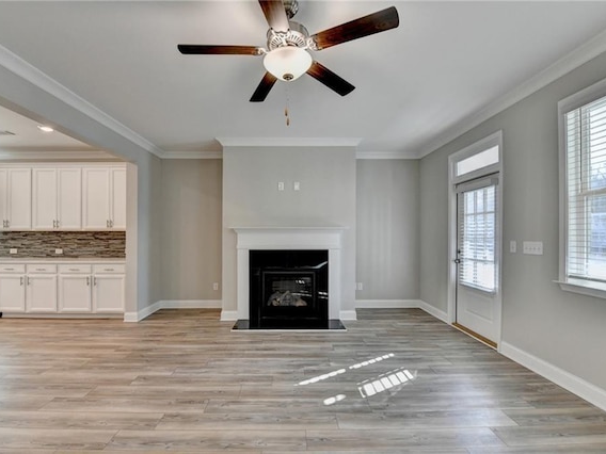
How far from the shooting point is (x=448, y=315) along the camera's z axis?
445 centimetres

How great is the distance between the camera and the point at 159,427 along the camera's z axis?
2082 millimetres

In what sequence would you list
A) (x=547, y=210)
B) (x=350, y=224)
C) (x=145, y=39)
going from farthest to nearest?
1. (x=350, y=224)
2. (x=547, y=210)
3. (x=145, y=39)

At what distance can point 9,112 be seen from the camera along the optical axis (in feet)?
11.8

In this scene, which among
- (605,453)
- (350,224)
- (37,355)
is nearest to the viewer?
(605,453)

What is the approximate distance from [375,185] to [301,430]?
13.6ft

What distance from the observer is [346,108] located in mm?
3531

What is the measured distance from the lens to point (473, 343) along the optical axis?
3.67 meters

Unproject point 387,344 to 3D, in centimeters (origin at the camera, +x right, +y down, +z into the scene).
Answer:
(98, 136, 364)

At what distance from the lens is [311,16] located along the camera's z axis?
2041 millimetres

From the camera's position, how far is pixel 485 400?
95.7 inches

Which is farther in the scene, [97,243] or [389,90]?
[97,243]

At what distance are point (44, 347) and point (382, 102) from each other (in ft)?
15.4

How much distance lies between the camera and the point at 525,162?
3.05 meters

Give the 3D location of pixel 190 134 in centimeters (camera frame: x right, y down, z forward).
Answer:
(-159, -130, 444)

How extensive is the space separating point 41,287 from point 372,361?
497cm

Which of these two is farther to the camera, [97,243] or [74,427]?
[97,243]

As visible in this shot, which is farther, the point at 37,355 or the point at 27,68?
the point at 37,355

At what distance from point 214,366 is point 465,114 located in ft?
13.0

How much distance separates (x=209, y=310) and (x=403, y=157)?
421 cm

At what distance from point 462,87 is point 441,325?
10.0 ft

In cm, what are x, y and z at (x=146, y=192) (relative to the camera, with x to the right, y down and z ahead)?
(-248, -55, 498)

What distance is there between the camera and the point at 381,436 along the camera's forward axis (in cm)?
200
